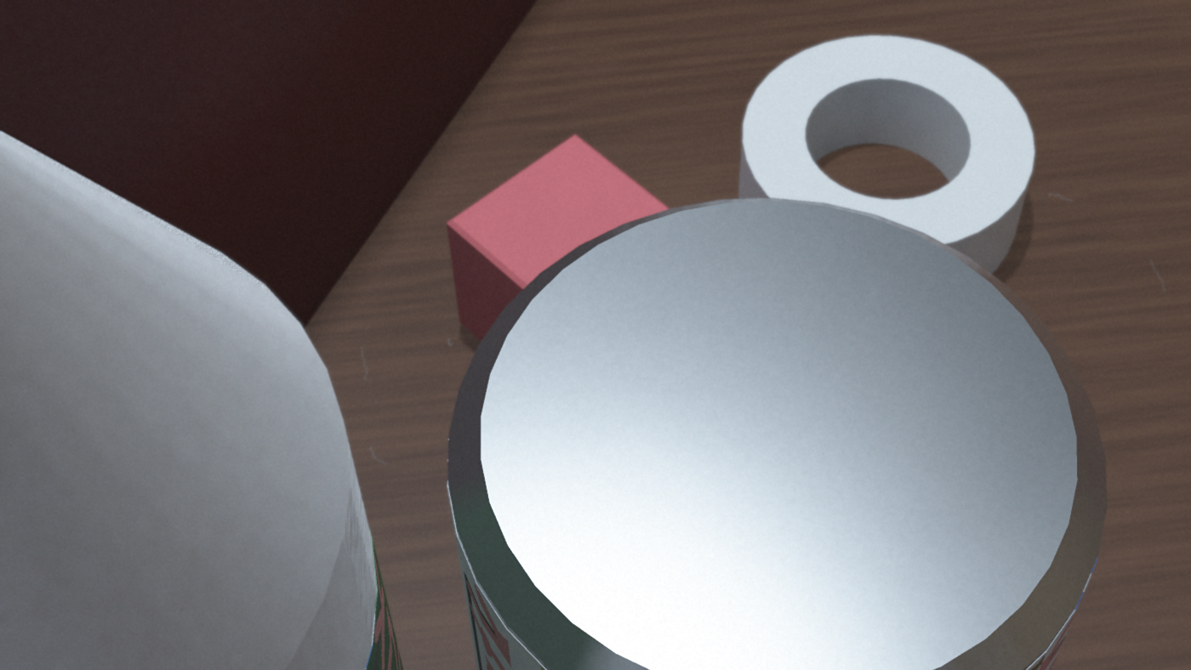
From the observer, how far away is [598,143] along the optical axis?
37.4 centimetres

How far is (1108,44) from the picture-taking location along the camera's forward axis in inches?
15.28

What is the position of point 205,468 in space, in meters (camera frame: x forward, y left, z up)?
(0.139, 0.030, -0.010)

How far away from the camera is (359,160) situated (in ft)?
1.126

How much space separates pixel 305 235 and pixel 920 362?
0.160 m

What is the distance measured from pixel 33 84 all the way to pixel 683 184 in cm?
15.7

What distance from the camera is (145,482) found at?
13.4cm

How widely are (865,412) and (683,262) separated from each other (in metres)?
0.029

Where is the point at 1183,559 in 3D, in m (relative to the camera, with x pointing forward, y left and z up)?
(0.312, -0.103, -0.039)

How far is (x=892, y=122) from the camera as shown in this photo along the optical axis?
36.6cm

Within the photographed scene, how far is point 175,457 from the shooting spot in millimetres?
136

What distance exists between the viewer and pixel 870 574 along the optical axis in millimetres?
188

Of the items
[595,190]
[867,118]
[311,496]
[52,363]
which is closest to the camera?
[52,363]

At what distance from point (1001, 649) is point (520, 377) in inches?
2.38

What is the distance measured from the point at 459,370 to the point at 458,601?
0.162 feet

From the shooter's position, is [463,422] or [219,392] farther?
[463,422]

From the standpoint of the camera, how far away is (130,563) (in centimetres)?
13.3

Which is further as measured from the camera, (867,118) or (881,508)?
(867,118)

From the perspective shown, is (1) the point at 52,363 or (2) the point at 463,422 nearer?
(1) the point at 52,363

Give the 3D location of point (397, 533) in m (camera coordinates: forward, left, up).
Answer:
(0.319, 0.035, -0.035)

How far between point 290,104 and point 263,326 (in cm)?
16.1

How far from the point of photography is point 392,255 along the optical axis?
14.04 inches

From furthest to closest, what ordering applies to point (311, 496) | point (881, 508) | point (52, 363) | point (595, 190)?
1. point (595, 190)
2. point (881, 508)
3. point (311, 496)
4. point (52, 363)
